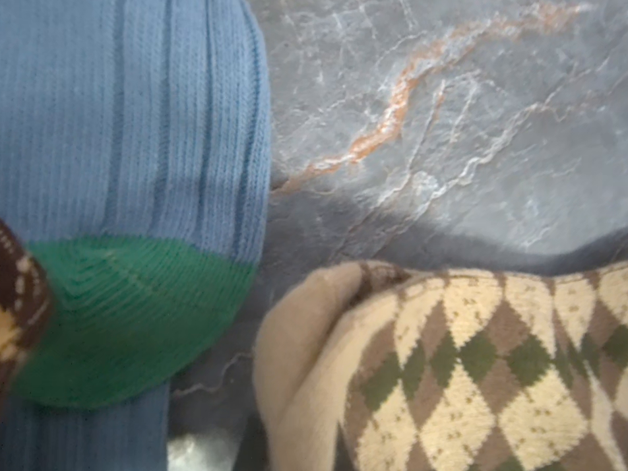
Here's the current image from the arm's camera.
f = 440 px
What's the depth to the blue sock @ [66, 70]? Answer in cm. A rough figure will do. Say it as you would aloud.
nine centimetres
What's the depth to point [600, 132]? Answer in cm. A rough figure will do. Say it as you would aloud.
eighteen centimetres
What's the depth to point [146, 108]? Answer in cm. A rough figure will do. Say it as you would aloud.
nine centimetres
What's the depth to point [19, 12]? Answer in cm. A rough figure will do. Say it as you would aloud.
eight centimetres
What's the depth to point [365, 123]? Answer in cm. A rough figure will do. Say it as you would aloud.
fourteen centimetres
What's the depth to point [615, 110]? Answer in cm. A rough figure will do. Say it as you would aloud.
nineteen centimetres
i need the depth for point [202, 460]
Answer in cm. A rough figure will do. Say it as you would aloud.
thirteen centimetres
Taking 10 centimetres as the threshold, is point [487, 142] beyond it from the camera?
yes
